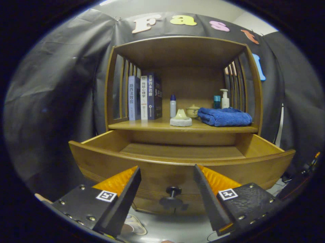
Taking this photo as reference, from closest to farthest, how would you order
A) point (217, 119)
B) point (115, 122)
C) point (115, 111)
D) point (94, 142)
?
point (94, 142), point (217, 119), point (115, 122), point (115, 111)

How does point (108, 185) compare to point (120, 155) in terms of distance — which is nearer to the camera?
point (108, 185)

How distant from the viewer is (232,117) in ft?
1.020

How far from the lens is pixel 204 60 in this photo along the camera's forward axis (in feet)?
1.564

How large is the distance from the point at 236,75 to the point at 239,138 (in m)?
0.352

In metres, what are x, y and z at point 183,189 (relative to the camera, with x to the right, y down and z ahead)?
(0.031, 0.124, 0.140)

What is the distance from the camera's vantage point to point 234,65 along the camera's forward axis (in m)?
0.387

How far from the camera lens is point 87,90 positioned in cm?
55.3

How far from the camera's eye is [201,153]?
1.230ft

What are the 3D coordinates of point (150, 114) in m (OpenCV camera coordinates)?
(-0.058, -0.038, 0.528)

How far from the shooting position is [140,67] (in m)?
0.604

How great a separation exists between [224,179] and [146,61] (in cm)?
65.5

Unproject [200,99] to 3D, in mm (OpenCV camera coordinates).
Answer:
(223, -154, 622)

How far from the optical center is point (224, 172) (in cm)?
13.1

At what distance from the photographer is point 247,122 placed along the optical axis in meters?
0.304

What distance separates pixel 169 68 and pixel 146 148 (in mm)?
559

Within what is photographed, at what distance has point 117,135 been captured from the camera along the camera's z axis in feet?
1.286

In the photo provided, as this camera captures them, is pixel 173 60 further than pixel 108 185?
Yes

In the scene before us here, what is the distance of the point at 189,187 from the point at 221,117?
0.867 feet

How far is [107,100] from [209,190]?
1.306 ft

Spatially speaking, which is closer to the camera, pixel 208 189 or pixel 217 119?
pixel 208 189

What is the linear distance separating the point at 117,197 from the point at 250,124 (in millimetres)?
443

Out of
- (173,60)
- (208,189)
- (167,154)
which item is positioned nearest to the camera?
(208,189)
